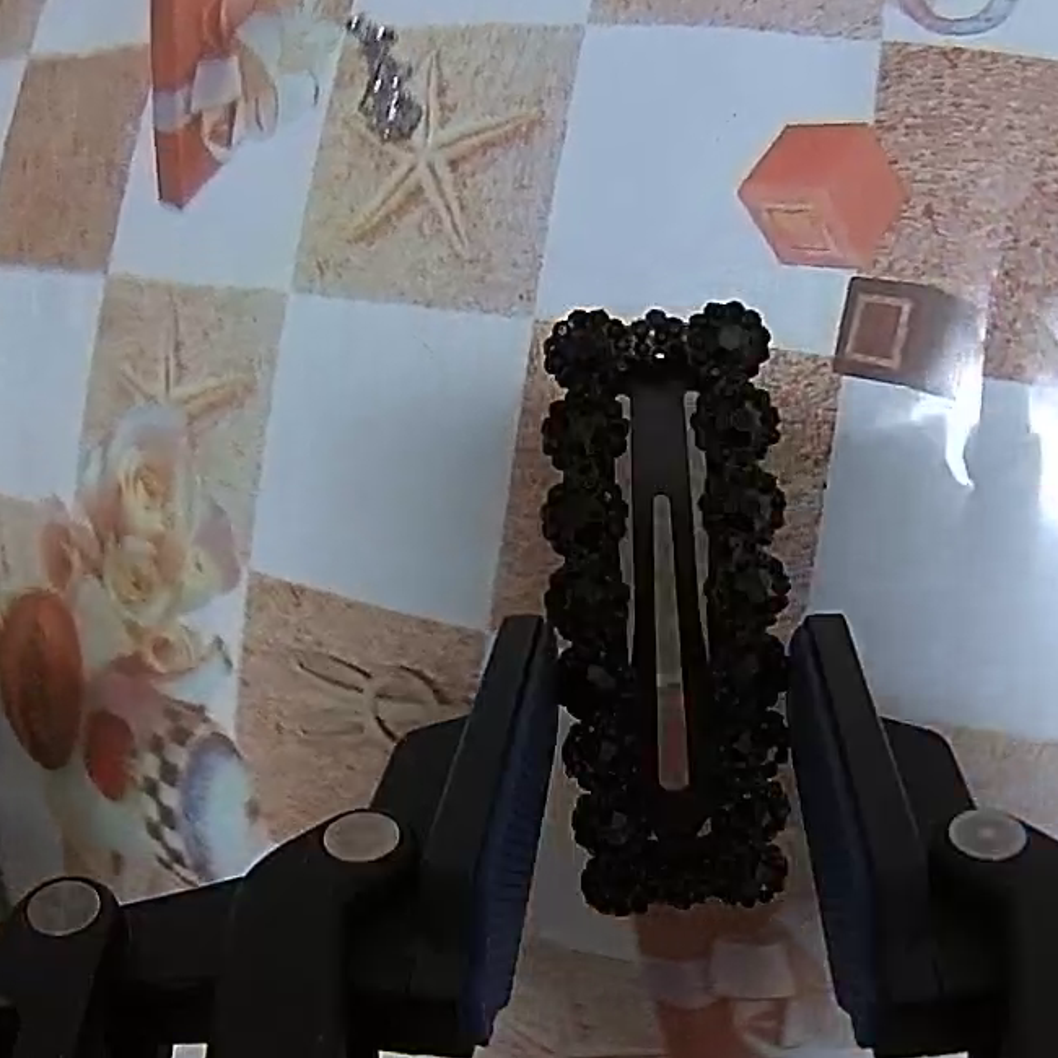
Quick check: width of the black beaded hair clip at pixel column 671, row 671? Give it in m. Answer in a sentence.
Edge to edge, the black beaded hair clip at pixel column 671, row 671 spans 0.029 m.
